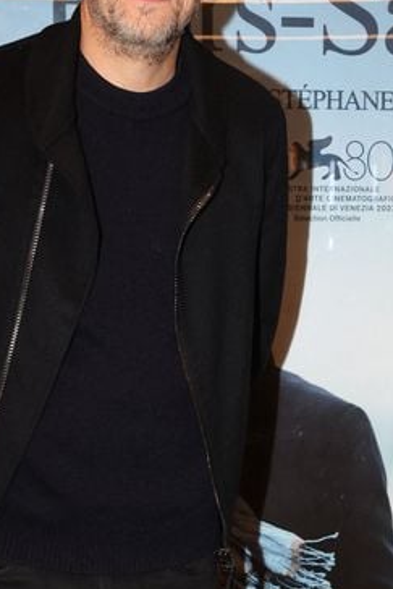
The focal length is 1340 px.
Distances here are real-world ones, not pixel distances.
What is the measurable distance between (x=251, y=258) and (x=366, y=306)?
16.6 inches

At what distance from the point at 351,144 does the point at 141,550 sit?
80 centimetres

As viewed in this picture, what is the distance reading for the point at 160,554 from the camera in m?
1.75

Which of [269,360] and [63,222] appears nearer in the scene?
[63,222]

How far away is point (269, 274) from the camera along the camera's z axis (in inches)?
77.8

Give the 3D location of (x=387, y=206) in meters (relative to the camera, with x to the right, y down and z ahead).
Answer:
(0.31, -0.14, 2.21)

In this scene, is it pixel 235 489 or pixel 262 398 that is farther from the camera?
pixel 262 398

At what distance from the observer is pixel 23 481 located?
1712 millimetres

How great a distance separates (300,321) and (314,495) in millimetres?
295

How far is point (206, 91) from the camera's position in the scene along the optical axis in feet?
5.92

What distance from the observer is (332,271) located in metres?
2.20

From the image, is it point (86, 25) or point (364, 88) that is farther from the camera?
point (364, 88)

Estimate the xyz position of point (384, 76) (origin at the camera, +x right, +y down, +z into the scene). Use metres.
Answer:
(0.30, -0.35, 2.18)

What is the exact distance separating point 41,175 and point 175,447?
39 cm

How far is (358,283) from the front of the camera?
221cm

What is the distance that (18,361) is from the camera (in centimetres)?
168

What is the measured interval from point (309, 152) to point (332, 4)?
236mm

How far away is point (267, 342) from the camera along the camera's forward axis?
205cm

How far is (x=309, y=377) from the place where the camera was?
7.27 ft

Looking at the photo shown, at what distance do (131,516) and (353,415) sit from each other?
62cm

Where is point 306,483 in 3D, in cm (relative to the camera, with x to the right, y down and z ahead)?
(18, 31, 222)
